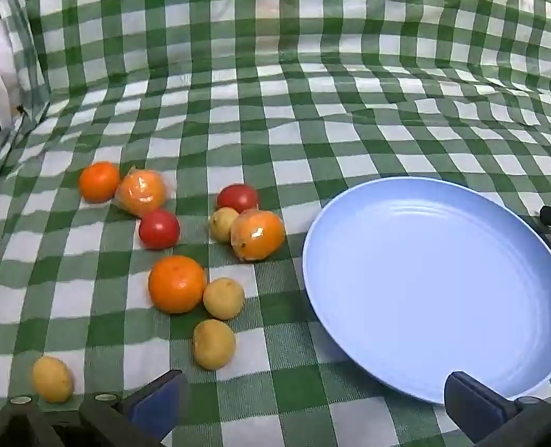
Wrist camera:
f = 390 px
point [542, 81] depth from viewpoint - 22 inches
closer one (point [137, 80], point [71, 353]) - Point [71, 353]
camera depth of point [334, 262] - 11 inches
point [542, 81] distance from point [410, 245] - 22 inches
